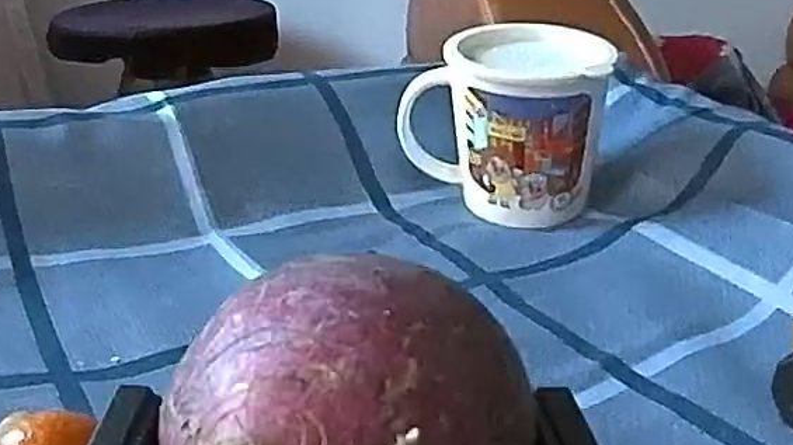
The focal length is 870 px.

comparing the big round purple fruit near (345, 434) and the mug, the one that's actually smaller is the big round purple fruit.
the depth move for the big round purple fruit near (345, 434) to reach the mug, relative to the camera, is farther
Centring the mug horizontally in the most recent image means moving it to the left.
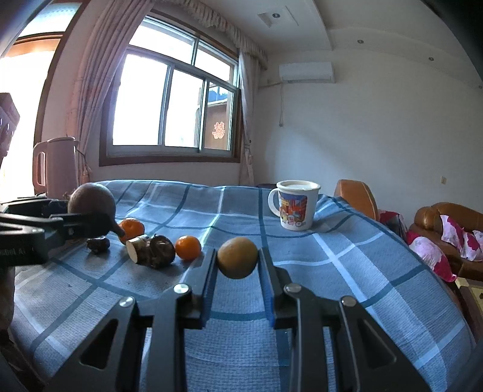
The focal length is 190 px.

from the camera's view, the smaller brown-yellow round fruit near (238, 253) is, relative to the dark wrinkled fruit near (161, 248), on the right.
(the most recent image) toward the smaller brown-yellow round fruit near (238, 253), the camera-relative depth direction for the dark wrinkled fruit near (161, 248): closer
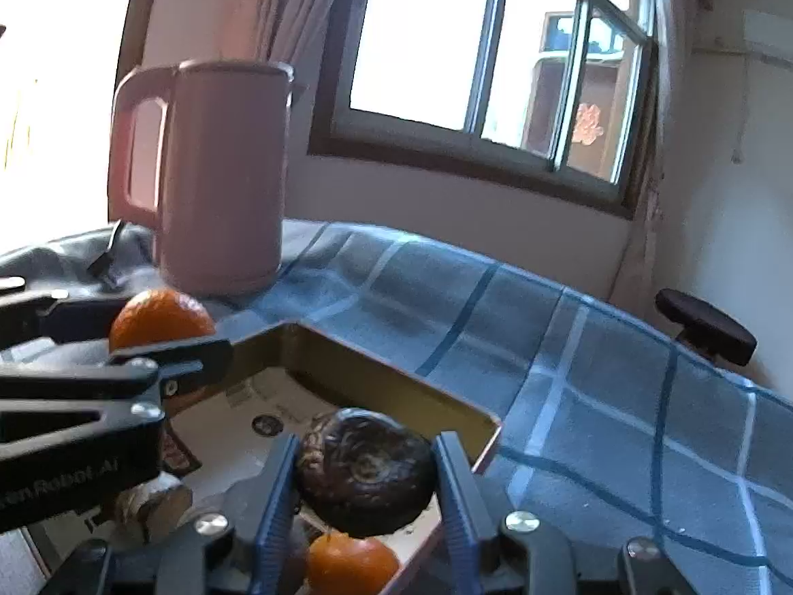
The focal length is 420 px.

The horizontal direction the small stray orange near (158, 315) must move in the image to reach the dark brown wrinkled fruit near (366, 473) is right.
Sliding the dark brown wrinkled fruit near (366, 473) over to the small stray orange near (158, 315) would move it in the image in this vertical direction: up.
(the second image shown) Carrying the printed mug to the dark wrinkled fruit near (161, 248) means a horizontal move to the left in the frame.
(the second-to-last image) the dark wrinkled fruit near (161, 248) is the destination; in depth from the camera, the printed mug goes closer
